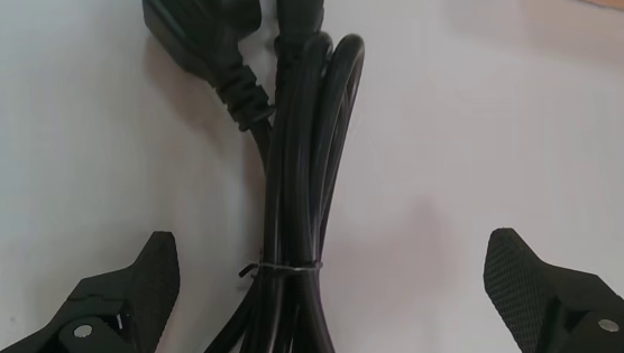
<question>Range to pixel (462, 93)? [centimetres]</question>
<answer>22.0 centimetres.</answer>
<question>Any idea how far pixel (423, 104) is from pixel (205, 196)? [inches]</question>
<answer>4.0 inches.</answer>
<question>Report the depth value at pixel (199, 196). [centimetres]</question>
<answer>16.5 centimetres.</answer>
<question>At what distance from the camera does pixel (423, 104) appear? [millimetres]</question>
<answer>210 millimetres.</answer>
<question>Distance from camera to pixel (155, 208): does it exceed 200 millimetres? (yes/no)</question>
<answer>No.</answer>
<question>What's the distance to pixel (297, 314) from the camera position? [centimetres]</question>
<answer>14.6 centimetres.</answer>
